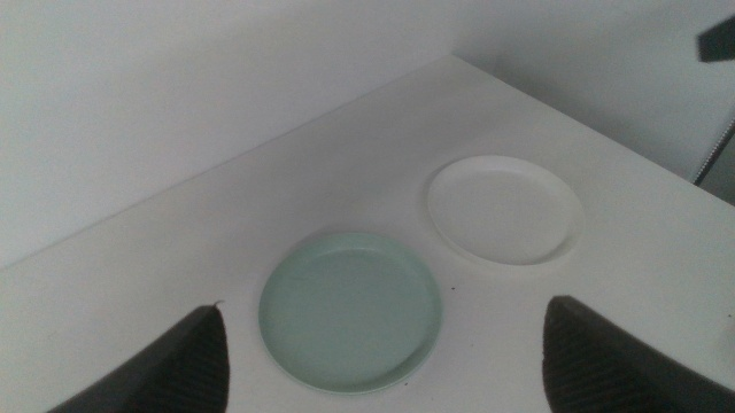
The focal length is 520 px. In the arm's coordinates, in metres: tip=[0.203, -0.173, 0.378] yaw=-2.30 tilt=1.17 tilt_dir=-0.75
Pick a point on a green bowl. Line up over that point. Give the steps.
Green bowl: at (349, 310)
Spot straight below the gripper: below the image
Gap right in the image ≈ -0.013 m
Gap up in the image ≈ 0.247 m
Image right, in the arm's axes = (cos(yaw), sin(yaw)) = (cos(-2.30), sin(-2.30)) = (-0.666, -0.746)
Image up, in the arm's axes = (-sin(yaw), cos(yaw)) = (0.746, -0.666)
Move = gap right × image right + gap up × image up = -0.013 × (-0.666, -0.746) + 0.247 × (0.746, -0.666) = (0.193, -0.155) m
Target = tip + move = (0.203, -0.173) + (0.193, -0.155) = (0.396, -0.328) m
Length of the move = √(0.193² + (-0.155)²) = 0.248 m
Lined up before the move (within 0.02 m)? 0.248 ≥ 0.02, so no
